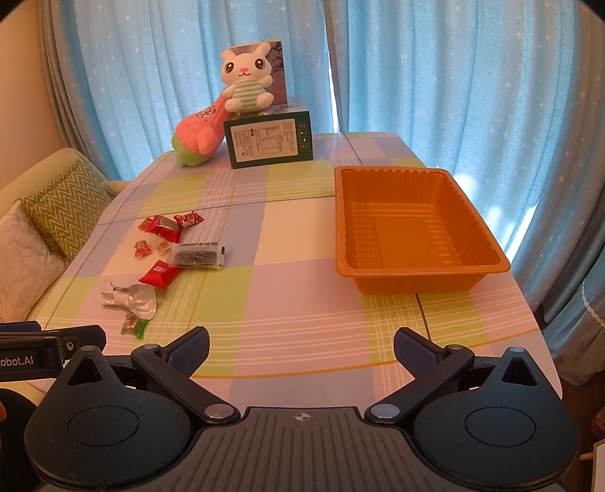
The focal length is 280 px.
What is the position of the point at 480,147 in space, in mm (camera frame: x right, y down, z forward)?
(631, -404, 791)

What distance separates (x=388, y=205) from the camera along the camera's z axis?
499 mm

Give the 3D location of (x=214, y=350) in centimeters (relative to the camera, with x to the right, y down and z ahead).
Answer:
(-10.1, 10.3, 31.2)

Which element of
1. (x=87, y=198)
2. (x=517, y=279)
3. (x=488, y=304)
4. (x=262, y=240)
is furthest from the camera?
(x=517, y=279)

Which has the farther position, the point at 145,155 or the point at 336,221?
the point at 145,155

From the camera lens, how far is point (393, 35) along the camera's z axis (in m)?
0.629

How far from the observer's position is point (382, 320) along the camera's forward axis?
0.324 metres

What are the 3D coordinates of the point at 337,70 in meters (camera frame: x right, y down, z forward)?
(0.115, -0.583, 0.721)

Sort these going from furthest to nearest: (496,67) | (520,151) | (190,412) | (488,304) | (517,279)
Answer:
1. (517,279)
2. (520,151)
3. (496,67)
4. (488,304)
5. (190,412)

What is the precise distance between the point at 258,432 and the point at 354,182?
1.593 ft

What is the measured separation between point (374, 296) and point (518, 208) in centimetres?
89.8

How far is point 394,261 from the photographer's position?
0.396m

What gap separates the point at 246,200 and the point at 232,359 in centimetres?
34.4

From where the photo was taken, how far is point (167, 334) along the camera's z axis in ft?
1.088

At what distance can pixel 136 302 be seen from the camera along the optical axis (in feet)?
1.176

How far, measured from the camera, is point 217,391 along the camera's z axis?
0.900ft

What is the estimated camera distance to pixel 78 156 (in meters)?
1.091

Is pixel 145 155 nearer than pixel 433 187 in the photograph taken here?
No

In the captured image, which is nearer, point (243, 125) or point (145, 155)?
point (243, 125)

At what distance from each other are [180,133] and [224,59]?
235 mm

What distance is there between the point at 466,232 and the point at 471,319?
5.36 inches

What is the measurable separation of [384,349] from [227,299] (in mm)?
211

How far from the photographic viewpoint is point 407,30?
594mm
